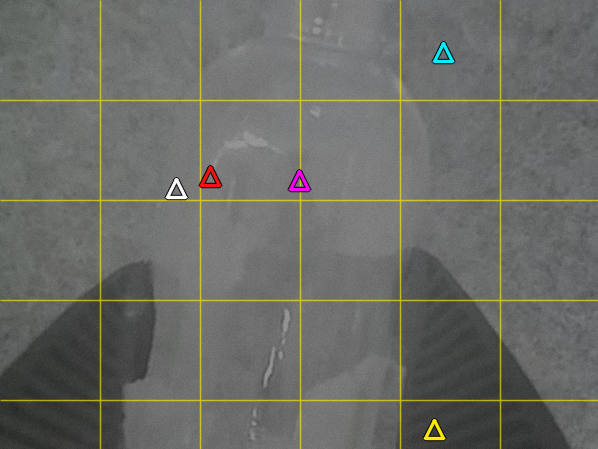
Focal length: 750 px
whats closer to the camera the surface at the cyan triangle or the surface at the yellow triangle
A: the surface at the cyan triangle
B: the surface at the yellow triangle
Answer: B: the surface at the yellow triangle
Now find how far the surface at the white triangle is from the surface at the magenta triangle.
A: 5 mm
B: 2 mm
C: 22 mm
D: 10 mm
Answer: C: 22 mm
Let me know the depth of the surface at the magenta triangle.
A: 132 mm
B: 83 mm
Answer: A: 132 mm
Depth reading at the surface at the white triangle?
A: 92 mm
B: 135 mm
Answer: B: 135 mm
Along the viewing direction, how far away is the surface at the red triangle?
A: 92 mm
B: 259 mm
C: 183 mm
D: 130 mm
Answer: D: 130 mm
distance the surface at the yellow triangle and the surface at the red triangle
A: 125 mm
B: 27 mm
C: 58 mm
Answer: C: 58 mm
